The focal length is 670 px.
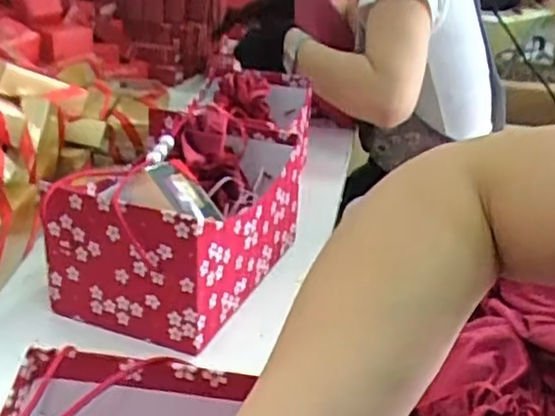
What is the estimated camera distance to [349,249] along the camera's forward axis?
11.27 inches

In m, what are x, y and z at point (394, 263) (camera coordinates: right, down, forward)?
(0.048, 0.023, 0.274)

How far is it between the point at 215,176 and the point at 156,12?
779 mm

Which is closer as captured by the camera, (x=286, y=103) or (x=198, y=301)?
(x=198, y=301)

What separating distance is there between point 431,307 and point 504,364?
29.1 cm

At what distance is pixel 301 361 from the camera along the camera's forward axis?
0.245 m

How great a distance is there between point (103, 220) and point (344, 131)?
62.7 cm

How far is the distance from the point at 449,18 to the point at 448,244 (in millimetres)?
678

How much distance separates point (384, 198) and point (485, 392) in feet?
0.849

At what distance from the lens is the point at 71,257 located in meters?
0.529

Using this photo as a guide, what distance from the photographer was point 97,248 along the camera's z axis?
515 millimetres

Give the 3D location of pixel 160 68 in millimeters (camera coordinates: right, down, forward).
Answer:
(-224, -267, 1273)

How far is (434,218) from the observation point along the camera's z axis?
0.949ft

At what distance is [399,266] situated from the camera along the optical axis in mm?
272

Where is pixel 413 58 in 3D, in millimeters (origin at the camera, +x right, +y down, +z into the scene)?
(165, -181, 805)

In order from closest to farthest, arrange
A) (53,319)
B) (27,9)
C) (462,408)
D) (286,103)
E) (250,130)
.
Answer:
(462,408) < (53,319) < (250,130) < (286,103) < (27,9)

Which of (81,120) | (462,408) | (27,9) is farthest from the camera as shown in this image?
(27,9)

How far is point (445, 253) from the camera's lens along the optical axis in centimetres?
27.6

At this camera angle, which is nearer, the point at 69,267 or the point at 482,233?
the point at 482,233

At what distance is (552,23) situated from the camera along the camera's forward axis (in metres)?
2.375

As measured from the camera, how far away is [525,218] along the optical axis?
292mm

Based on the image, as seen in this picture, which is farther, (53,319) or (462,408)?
(53,319)

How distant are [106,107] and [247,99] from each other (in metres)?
0.183
